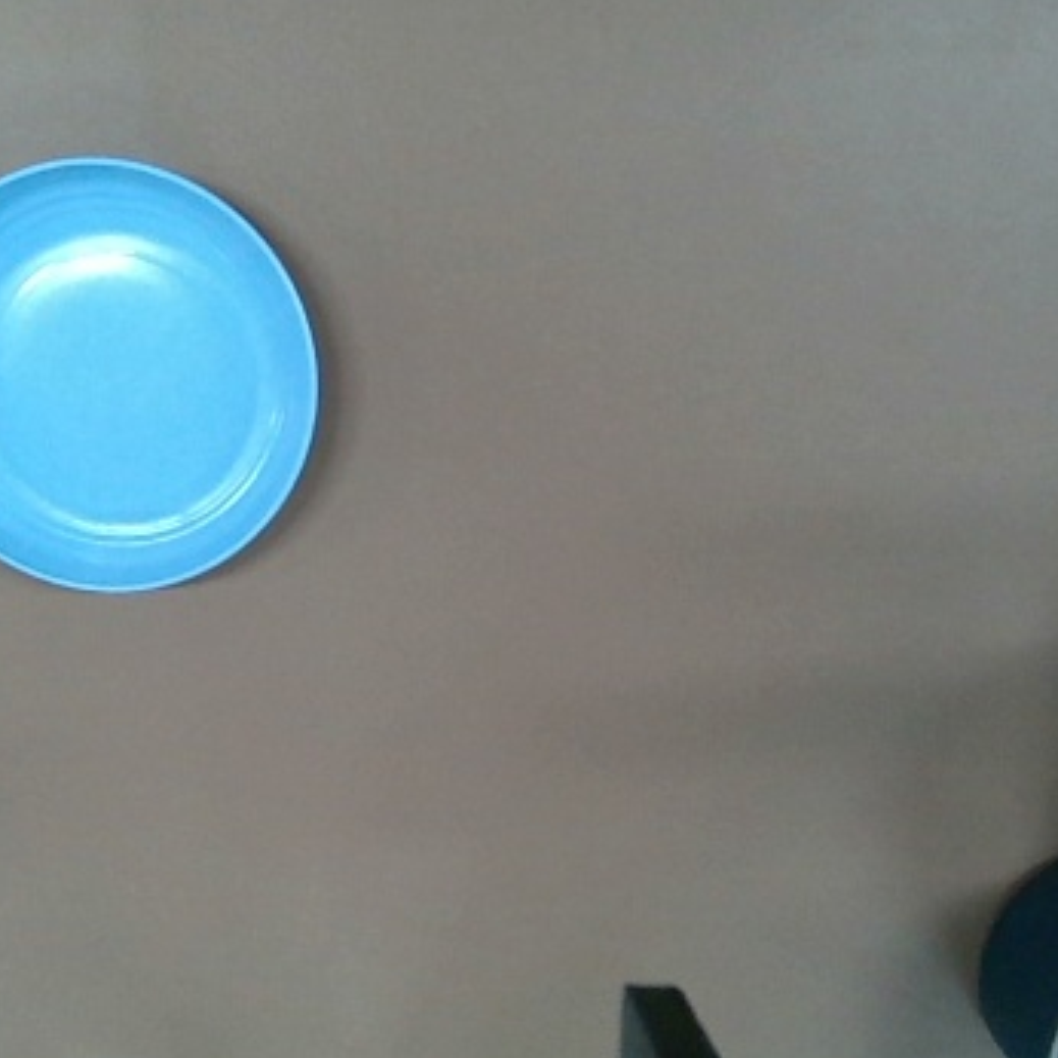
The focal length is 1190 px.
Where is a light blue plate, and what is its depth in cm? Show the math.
Pixel: (105, 374)
Endpoints: (103, 160), (103, 591)
Size in pixels = 591 − 160 = 431 px
Real size ≈ 20.1 cm
Distance = focal length × real size ÷ size in pixels = 1190 × 20.1 ÷ 431 = 55.5 cm
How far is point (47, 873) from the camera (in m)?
0.642
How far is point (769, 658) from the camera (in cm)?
60.0
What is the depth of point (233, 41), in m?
0.530
